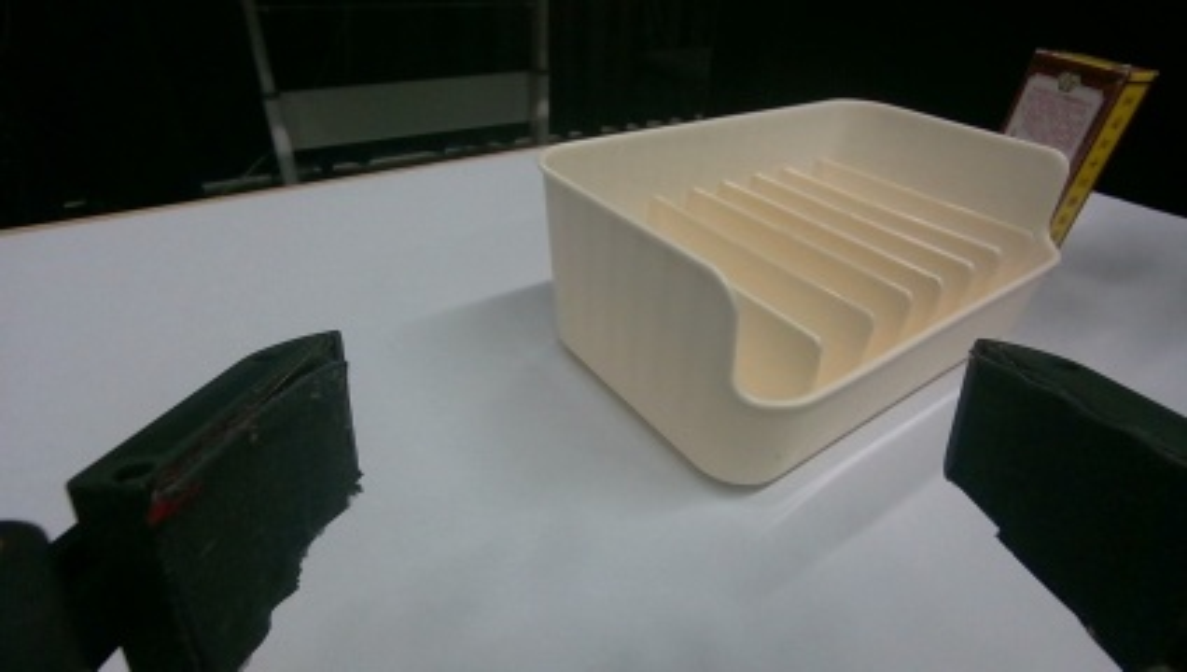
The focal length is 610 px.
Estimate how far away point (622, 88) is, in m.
2.069
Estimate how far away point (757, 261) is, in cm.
25.7
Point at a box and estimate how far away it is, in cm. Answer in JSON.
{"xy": [1079, 127], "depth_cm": 34.6}
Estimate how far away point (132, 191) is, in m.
1.430
